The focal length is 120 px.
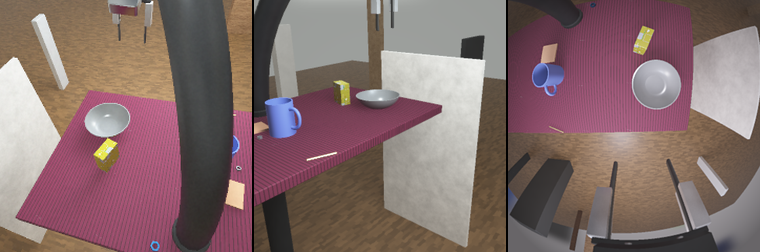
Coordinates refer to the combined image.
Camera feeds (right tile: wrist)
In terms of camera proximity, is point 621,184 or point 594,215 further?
point 621,184

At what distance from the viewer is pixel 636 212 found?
2102 millimetres

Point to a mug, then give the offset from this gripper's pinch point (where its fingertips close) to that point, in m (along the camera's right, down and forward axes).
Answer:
(553, 77), offset (-0.265, -0.200, 0.129)

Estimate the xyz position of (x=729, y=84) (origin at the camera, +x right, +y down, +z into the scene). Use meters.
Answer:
(0.527, -0.233, 0.460)

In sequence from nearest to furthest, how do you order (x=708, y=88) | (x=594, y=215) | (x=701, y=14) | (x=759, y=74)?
(x=594, y=215)
(x=759, y=74)
(x=708, y=88)
(x=701, y=14)

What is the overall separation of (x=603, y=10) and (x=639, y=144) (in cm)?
136.4

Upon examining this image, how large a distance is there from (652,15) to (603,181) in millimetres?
1964

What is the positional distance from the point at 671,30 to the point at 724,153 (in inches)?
88.37

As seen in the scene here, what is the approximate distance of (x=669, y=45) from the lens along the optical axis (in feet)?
1.067

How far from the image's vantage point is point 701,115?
53.24 inches

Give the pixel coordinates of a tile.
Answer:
(548, 53)

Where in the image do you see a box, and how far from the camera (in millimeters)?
(643, 40), 255 millimeters

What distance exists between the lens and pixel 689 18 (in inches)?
10.92

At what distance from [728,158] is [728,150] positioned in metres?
0.240

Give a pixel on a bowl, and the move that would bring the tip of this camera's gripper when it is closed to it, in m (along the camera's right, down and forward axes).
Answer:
(656, 84), offset (0.065, -0.192, 0.222)

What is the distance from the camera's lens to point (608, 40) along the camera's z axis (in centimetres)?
31.3

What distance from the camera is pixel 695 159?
1.617 metres

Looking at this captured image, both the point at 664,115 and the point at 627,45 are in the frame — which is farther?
the point at 664,115

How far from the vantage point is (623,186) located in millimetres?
1730

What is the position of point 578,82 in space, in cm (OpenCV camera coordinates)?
(-19.9, -15.3, 35.7)

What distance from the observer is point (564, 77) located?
1.132 ft
